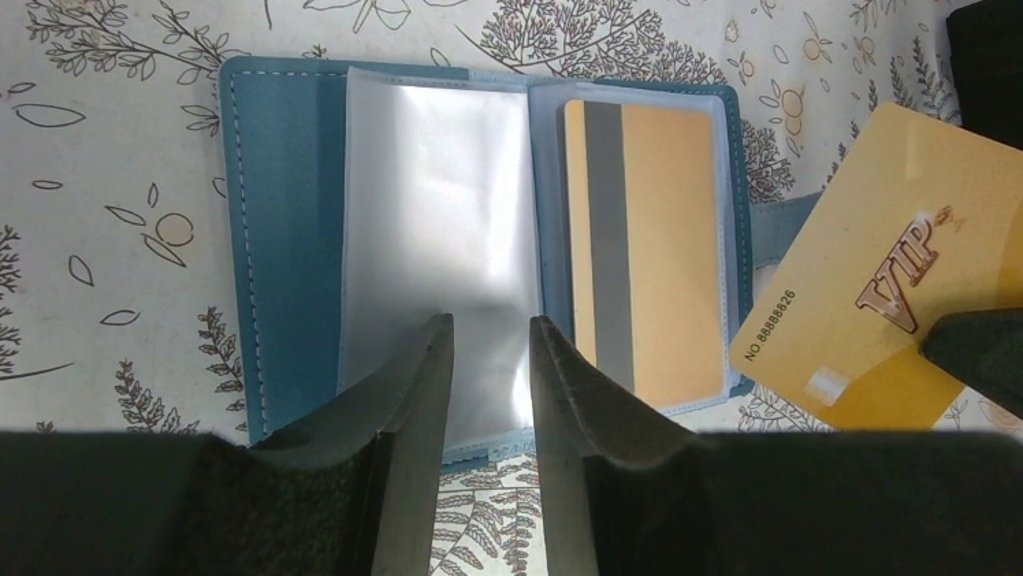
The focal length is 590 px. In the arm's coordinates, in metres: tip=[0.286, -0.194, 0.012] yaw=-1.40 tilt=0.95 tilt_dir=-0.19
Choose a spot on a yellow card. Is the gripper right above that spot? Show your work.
Yellow card: pixel (938, 234)
Where the gripper would land: (486, 326)
Gap right in the picture ≈ 0.099 m
Gap up in the picture ≈ 0.023 m
Picture right, in the arm's axes = (cos(yaw), sin(yaw)) = (cos(-1.40), sin(-1.40)) = (0.170, -0.985)
Picture up, in the arm's axes = (-sin(yaw), cos(yaw)) = (0.985, 0.170)
Move = gap right × picture right + gap up × picture up = 0.099 × (0.170, -0.985) + 0.023 × (0.985, 0.170) = (0.039, -0.094) m
New position = tip + move = (0.286, -0.194) + (0.039, -0.094) = (0.325, -0.288) m
Length of the move = √(0.039² + (-0.094)²) = 0.102 m
Lined up (within 0.02 m)? 0.102 ≥ 0.02, so no
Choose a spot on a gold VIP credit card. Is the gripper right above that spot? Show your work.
Gold VIP credit card: pixel (640, 152)
Where the gripper would land: (486, 326)
Gap right in the picture ≈ 0.043 m
Gap up in the picture ≈ 0.046 m
Picture right, in the arm's axes = (cos(yaw), sin(yaw)) = (cos(-1.40), sin(-1.40)) = (0.170, -0.985)
Picture up, in the arm's axes = (-sin(yaw), cos(yaw)) = (0.985, 0.170)
Move = gap right × picture right + gap up × picture up = 0.043 × (0.170, -0.985) + 0.046 × (0.985, 0.170) = (0.053, -0.035) m
New position = tip + move = (0.286, -0.194) + (0.053, -0.035) = (0.339, -0.229) m
Length of the move = √(0.053² + (-0.035)²) = 0.064 m
Lined up (within 0.02 m)? 0.064 ≥ 0.02, so no
